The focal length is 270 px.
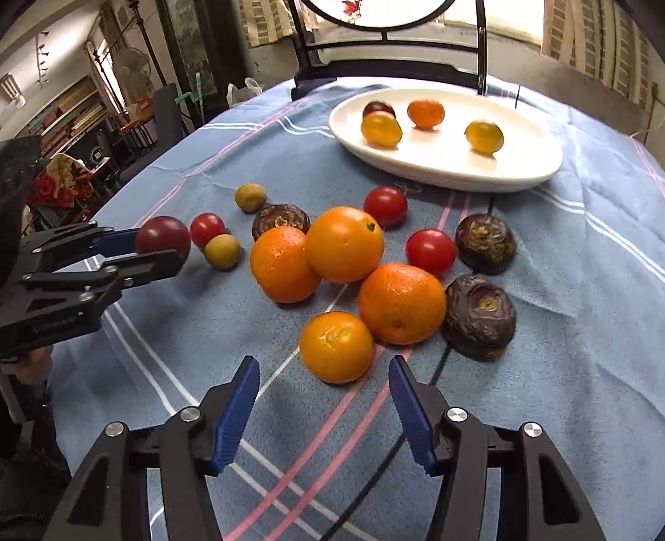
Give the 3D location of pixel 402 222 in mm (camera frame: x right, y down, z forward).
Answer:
(51, -35, 196)

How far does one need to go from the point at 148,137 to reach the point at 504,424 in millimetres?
3681

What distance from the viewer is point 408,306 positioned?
0.116 m

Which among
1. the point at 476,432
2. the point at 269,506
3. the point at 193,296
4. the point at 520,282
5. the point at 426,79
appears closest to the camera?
the point at 476,432

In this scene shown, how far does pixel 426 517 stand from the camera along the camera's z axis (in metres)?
0.079

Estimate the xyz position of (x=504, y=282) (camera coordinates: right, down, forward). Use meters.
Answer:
(0.110, 0.006, 0.151)

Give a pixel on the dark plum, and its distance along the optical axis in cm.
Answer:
[378,108], 25.7 cm

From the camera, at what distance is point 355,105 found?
11.86 inches

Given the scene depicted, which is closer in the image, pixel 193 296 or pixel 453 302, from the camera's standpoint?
pixel 453 302

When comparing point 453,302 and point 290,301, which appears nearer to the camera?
point 453,302

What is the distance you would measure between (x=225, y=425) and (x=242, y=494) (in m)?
0.070

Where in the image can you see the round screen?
[385, 15]

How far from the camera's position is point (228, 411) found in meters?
0.074

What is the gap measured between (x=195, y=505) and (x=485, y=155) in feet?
1.051

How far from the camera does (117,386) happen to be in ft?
0.457

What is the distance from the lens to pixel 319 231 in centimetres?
13.4

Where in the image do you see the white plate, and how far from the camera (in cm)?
(523, 166), 21.2 cm

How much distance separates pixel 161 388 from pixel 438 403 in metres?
0.160

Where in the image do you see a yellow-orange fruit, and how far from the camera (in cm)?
(380,130), 23.6 cm

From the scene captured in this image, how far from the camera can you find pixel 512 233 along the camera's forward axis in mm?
153

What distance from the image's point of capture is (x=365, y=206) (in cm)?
19.3
